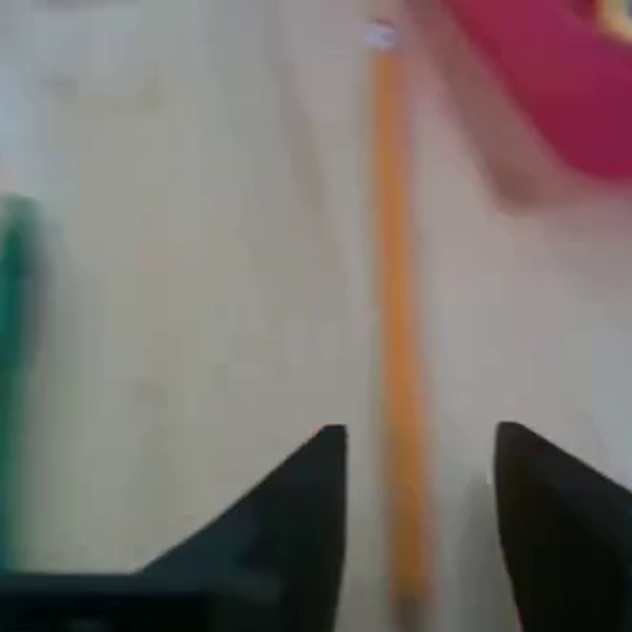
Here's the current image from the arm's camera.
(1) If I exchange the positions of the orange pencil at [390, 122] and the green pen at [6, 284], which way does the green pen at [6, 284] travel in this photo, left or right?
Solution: right
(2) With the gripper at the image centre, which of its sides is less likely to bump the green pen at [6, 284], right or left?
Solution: right
